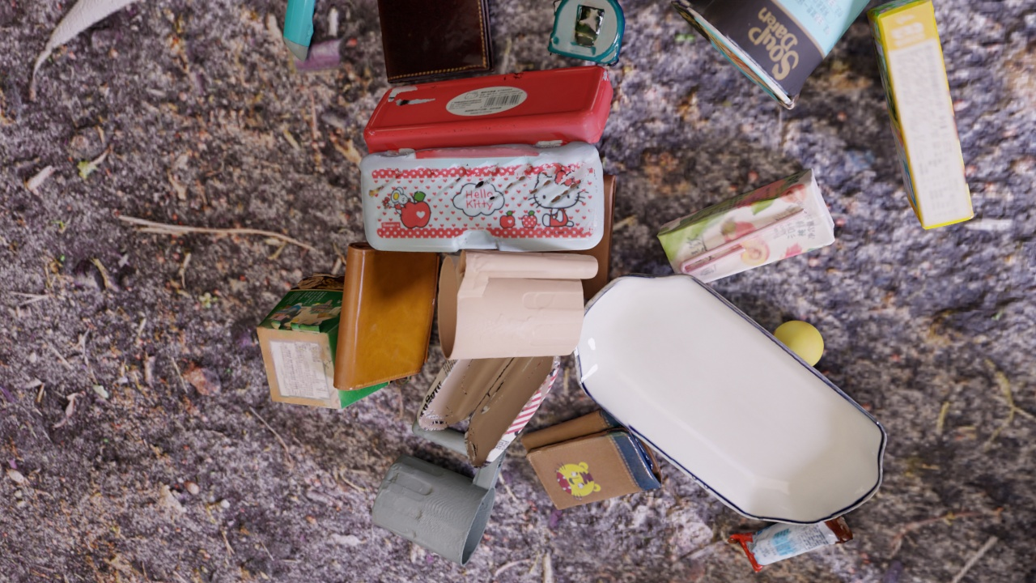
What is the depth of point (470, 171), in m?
0.55
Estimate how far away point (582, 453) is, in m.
0.69
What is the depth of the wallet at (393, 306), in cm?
67.3
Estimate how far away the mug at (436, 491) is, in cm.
76.2
